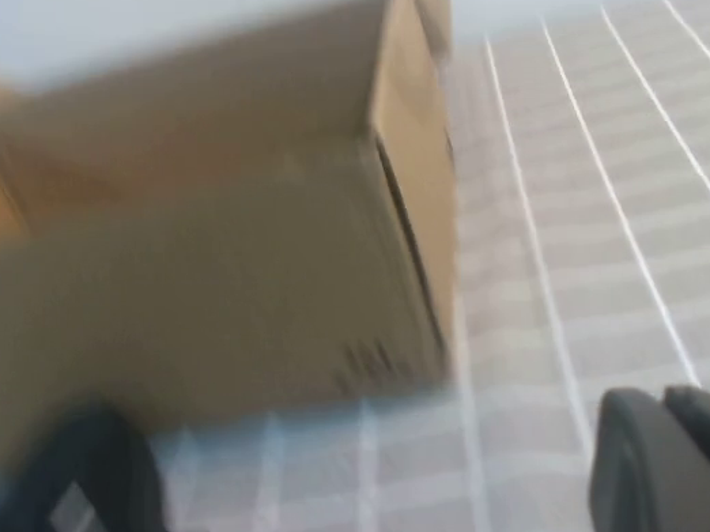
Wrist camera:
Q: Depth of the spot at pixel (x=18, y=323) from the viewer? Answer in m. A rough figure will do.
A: The depth is 0.40 metres.
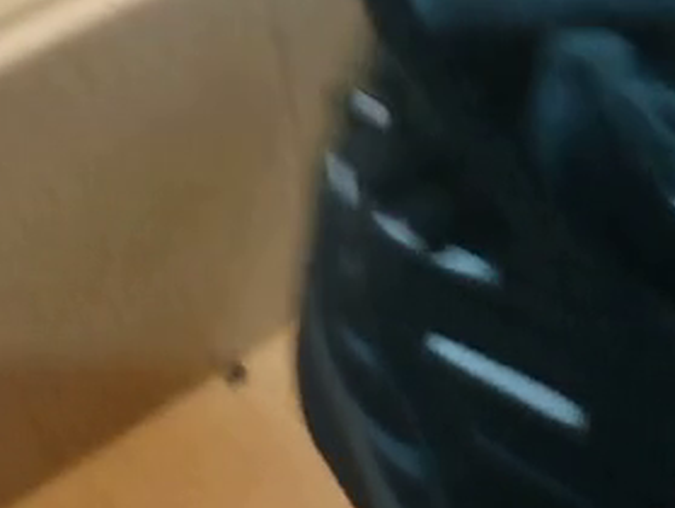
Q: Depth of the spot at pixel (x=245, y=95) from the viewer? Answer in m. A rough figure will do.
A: The depth is 0.39 metres.
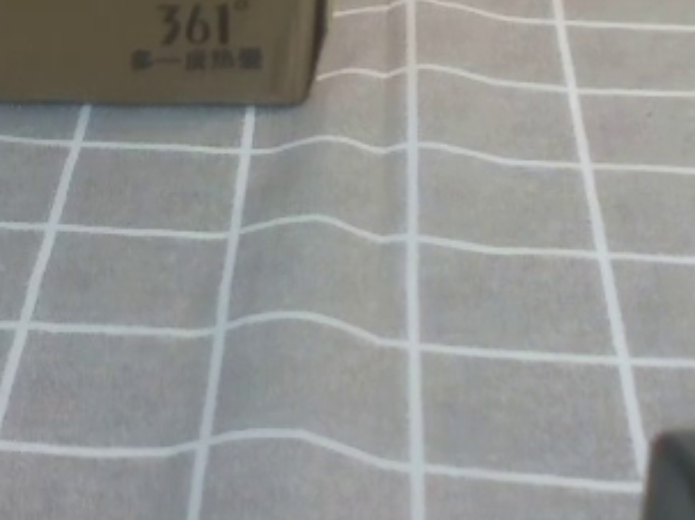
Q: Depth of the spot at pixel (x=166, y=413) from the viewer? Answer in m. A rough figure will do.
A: The depth is 0.31 metres.
